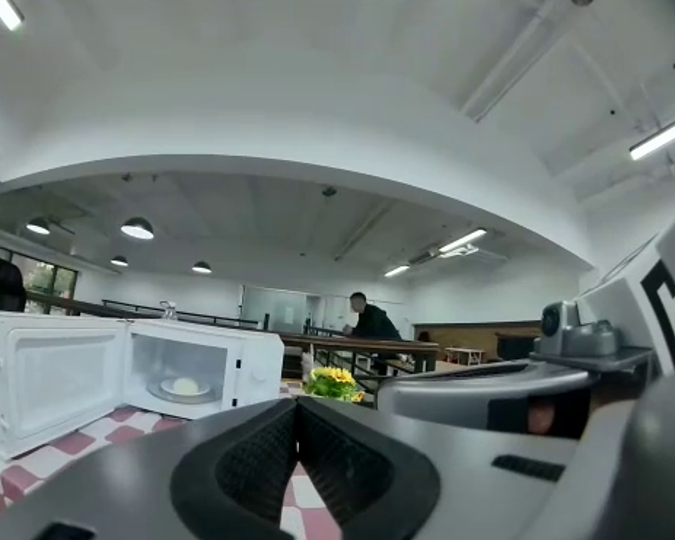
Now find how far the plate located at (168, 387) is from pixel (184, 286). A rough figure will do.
5.1 m
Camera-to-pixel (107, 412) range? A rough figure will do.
0.3 m
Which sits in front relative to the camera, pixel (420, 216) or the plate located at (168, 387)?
the plate located at (168, 387)
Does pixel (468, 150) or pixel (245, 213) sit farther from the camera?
pixel (245, 213)
